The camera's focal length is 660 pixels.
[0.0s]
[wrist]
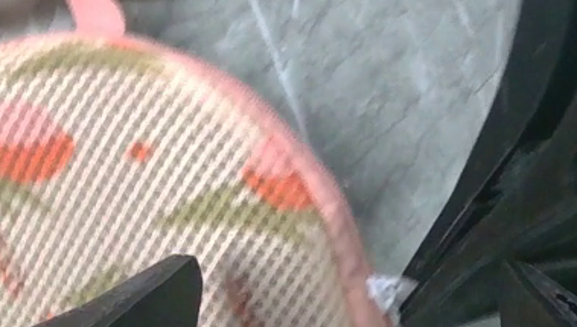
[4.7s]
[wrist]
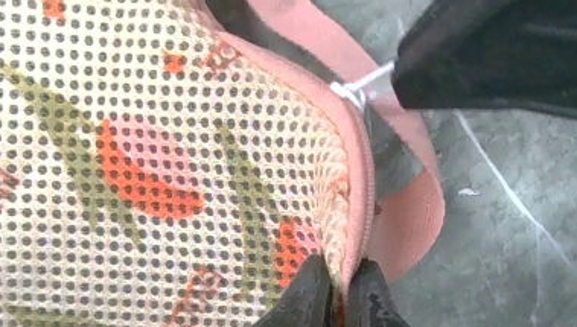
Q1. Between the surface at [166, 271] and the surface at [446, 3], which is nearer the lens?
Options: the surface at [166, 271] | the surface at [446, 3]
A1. the surface at [446, 3]

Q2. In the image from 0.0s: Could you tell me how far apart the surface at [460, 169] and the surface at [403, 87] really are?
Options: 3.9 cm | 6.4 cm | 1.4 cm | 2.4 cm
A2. 3.9 cm

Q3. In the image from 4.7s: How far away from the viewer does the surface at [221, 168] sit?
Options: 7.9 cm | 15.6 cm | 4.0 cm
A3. 15.6 cm

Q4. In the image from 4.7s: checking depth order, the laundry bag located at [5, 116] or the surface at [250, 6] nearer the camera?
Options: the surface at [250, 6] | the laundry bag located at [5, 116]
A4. the laundry bag located at [5, 116]

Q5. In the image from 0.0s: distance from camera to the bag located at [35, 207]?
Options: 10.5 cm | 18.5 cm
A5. 18.5 cm

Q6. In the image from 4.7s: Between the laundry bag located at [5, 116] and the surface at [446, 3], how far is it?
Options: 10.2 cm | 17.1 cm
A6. 10.2 cm

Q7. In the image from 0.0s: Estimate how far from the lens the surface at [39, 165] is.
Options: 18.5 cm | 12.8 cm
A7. 18.5 cm

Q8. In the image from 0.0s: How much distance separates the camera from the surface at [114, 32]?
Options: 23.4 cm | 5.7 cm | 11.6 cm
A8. 23.4 cm

